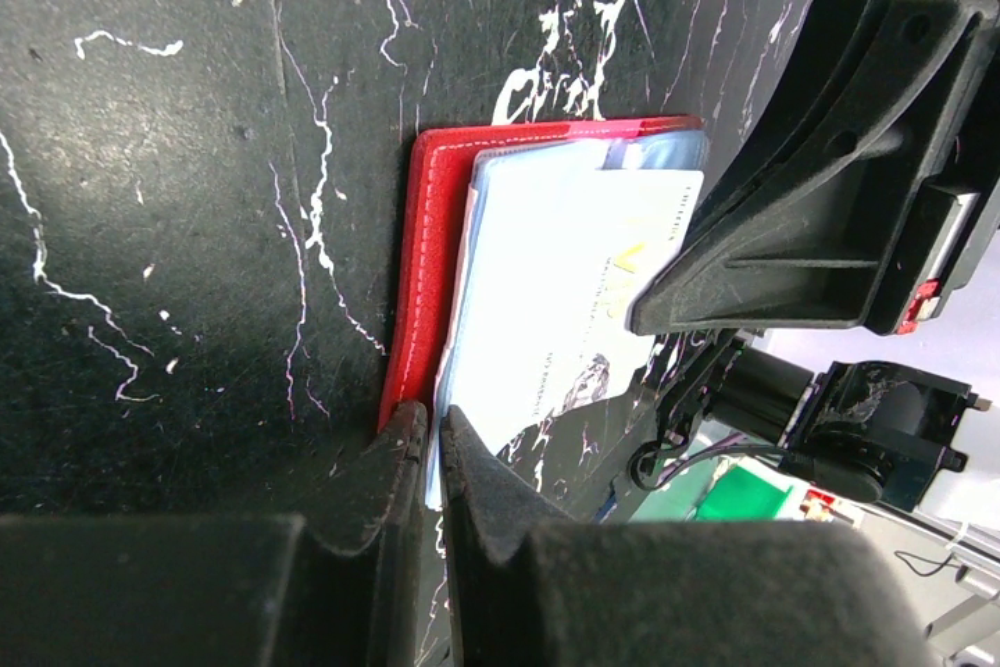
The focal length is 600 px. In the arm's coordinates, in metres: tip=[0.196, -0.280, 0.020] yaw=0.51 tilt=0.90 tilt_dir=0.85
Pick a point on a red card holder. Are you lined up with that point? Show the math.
Red card holder: at (447, 149)
Spot straight below the gripper: (411, 400)
Offset right in the image ≈ 0.009 m
Offset up in the image ≈ 0.063 m
Image right, in the arm's axes = (cos(yaw), sin(yaw)) = (cos(0.51), sin(0.51)) = (0.873, 0.488)
Image up, in the arm's axes = (-sin(yaw), cos(yaw)) = (-0.488, 0.873)
Move = offset right × image right + offset up × image up = 0.009 × (0.873, 0.488) + 0.063 × (-0.488, 0.873) = (-0.023, 0.059) m
Goal = tip + move = (0.196, -0.280) + (-0.023, 0.059) = (0.173, -0.221) m
Distance to move = √((-0.023)² + 0.059²) = 0.063 m
Lined up (within 0.02 m)? 0.063 ≥ 0.02, so no
